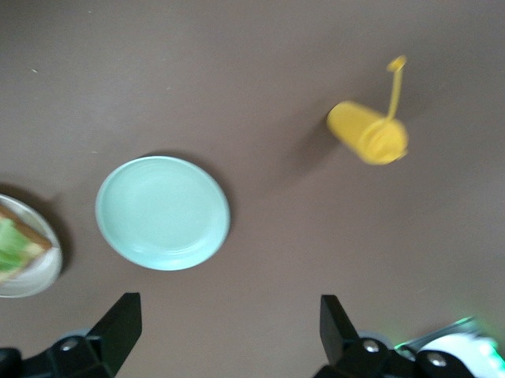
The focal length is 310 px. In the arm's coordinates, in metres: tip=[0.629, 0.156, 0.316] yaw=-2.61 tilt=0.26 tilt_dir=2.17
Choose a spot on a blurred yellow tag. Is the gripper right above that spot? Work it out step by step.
Blurred yellow tag: at (368, 132)
Spot straight below the gripper: (240, 151)
Offset right in the image ~ 0.137 m
Offset up in the image ~ 0.053 m
Image right, in the arm's axes = (cos(yaw), sin(yaw)) = (cos(-2.61), sin(-2.61)) = (-0.862, -0.507)
Image up, in the arm's axes = (-sin(yaw), cos(yaw)) = (0.507, -0.862)
Move = offset right * image right + offset up * image up = 0.137 * (-0.862, -0.507) + 0.053 * (0.507, -0.862) = (-0.091, -0.115) m
Goal = tip + move = (0.629, 0.156) + (-0.091, -0.115) = (0.538, 0.041) m
Distance to move = sqrt((-0.091)**2 + (-0.115)**2) = 0.147 m
Lined up (within 0.02 m)? 0.147 >= 0.02, so no
